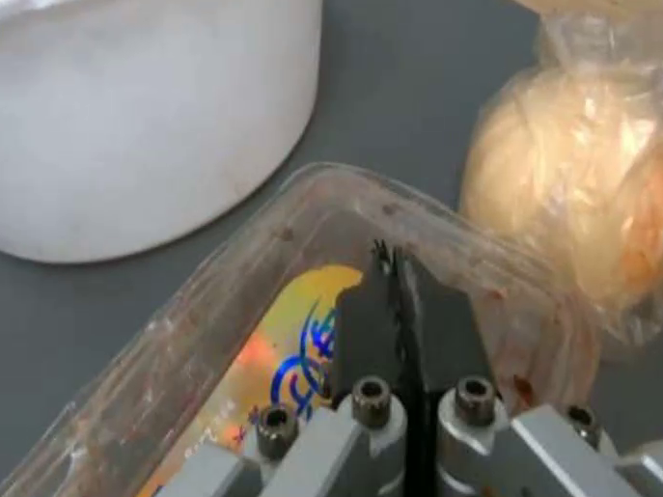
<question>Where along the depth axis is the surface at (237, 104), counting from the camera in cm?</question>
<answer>The depth is 19.6cm.</answer>
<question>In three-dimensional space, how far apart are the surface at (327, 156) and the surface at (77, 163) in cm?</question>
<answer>Estimated: 11.0cm.</answer>
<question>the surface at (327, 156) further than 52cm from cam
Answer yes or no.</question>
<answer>No.</answer>
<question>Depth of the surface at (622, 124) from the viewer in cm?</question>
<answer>Maybe 14.1cm.</answer>
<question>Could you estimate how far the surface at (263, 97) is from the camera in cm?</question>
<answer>The camera is 20.5cm from the surface at (263, 97).</answer>
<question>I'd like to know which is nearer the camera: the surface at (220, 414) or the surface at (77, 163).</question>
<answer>The surface at (220, 414) is in front.</answer>
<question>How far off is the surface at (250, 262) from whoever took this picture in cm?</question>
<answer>Roughly 19.9cm.</answer>
